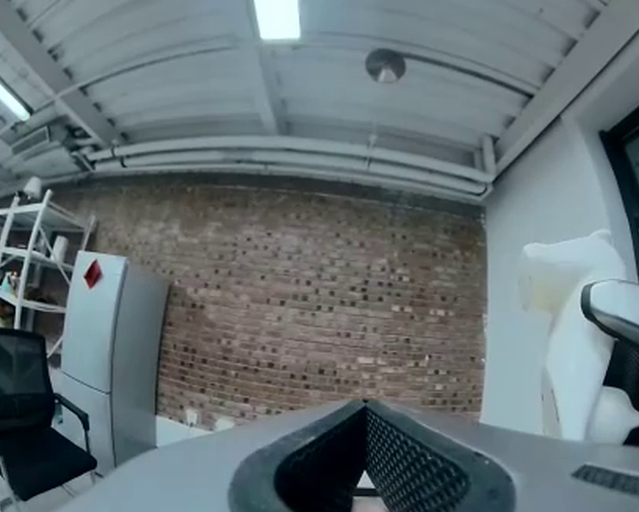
Operator: distance from camera to the spot at pixel (284, 119) in m?
Robot: 1.78 metres.
Operator: How far does the camera sit from the spot at pixel (467, 371) in m?
Robot: 1.43 metres.
Operator: How far from the spot at pixel (284, 119) is the spot at pixel (245, 93) in m?
Robot: 0.36 metres.
Operator: Let me know the depth of the spot at pixel (245, 93). I need it in m.
Robot: 1.62 metres.
